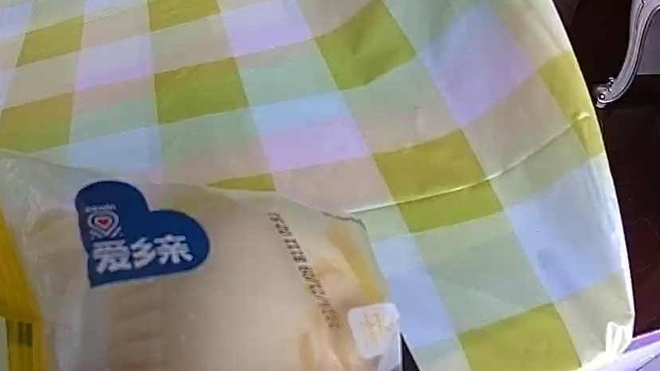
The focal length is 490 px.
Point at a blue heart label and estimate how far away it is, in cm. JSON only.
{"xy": [130, 241], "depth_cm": 7.7}
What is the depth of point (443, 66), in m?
0.271
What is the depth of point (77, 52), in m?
0.344
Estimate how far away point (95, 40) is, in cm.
35.2
